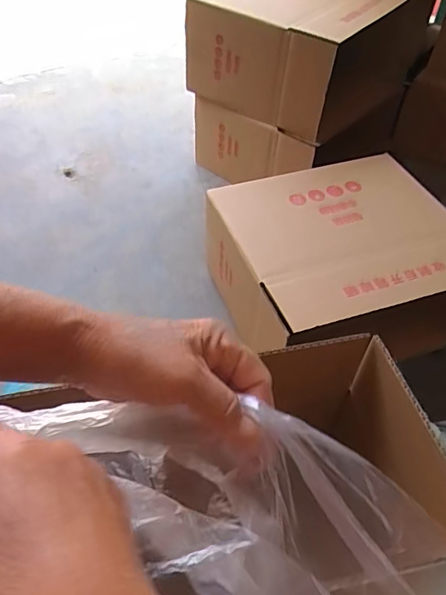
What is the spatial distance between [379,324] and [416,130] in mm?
741

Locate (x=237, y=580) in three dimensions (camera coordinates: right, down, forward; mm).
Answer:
(8, 154, 267)

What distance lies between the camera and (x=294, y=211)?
81.7cm

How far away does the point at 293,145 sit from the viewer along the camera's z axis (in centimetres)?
97.8

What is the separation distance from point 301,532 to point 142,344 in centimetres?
15.5

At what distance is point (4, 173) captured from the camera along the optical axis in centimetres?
124.9

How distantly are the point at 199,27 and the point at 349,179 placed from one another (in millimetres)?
425

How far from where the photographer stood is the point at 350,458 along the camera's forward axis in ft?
1.039

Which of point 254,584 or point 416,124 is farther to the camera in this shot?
point 416,124

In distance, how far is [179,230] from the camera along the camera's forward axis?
3.455 ft

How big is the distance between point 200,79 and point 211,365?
938 mm

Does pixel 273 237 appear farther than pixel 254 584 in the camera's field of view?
Yes

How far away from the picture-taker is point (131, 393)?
0.919 ft

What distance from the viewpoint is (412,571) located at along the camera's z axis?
330 millimetres

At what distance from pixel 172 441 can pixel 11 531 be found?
15.1 centimetres

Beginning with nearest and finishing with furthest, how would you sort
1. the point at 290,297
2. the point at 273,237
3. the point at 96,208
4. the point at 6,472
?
the point at 6,472 < the point at 290,297 < the point at 273,237 < the point at 96,208

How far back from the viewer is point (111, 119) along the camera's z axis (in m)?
1.395

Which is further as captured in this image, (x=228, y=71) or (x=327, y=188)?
(x=228, y=71)

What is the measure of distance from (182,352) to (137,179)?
0.991m

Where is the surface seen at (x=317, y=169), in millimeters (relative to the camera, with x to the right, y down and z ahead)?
(174, -235, 883)

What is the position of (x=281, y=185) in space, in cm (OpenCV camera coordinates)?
(10.4, -19.8, 85.1)

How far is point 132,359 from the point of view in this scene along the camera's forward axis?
0.266 metres

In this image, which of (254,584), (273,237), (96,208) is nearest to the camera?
(254,584)
